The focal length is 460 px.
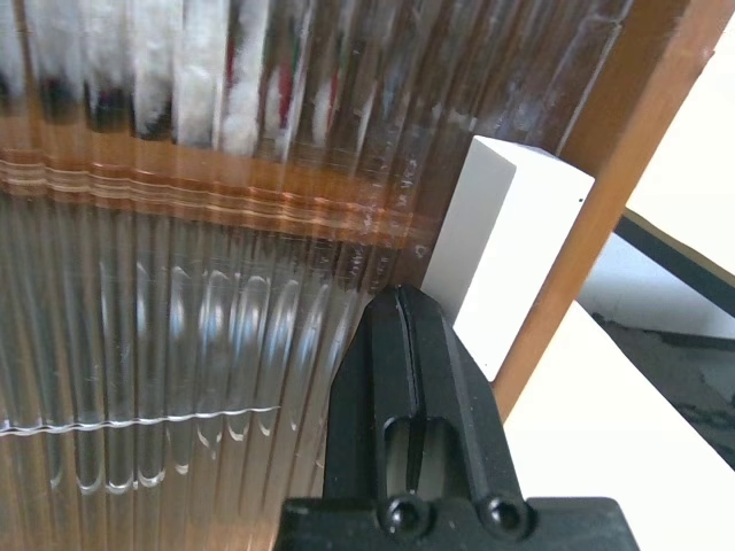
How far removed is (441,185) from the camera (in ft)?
0.306

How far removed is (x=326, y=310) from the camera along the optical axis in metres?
0.113

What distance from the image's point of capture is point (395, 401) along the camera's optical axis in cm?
6.9

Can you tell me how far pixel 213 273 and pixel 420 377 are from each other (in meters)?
0.060

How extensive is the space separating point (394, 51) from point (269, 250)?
0.173 feet

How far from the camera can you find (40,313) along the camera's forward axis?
10.2cm

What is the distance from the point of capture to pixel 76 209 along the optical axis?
0.088 metres

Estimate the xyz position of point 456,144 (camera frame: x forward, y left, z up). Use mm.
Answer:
(91, -19, 26)

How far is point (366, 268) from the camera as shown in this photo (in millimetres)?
106

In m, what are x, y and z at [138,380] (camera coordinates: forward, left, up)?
(0.113, 0.056, -0.026)

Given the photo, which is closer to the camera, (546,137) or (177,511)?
(546,137)

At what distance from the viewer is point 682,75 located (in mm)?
86

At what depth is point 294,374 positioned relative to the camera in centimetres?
11.8

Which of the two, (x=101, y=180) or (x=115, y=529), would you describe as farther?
(x=115, y=529)

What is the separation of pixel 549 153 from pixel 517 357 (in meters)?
0.046

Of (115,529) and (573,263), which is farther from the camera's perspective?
(115,529)

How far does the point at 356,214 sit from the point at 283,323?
0.035 metres
